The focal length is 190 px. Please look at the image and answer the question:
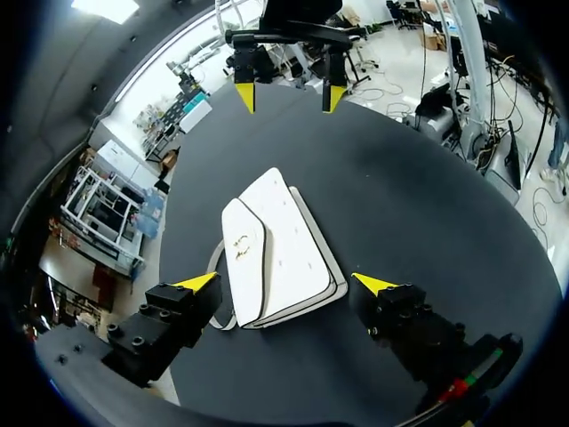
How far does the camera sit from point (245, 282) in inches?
8.69

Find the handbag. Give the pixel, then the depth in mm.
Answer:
[276,253], 214 mm

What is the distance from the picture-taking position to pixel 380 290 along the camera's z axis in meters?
0.075

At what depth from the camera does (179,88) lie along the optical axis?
12.600ft

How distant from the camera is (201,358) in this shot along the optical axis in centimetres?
24.2

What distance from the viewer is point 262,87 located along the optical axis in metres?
0.857

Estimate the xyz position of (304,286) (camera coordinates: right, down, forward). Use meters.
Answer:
(0.020, 0.074, 0.176)

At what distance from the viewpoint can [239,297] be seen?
21.6 cm

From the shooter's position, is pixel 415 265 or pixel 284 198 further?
pixel 284 198

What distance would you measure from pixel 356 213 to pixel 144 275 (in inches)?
136.11

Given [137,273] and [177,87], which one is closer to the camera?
[137,273]

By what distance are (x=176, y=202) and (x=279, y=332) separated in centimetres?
61.6

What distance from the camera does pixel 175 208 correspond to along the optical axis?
60.7 cm

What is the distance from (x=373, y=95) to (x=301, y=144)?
192.1 cm

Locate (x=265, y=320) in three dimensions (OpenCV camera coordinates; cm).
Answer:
(-2.2, 12.6, 19.3)

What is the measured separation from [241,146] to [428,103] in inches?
38.95

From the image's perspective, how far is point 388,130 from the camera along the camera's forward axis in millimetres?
280

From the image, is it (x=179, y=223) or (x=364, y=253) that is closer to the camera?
(x=364, y=253)
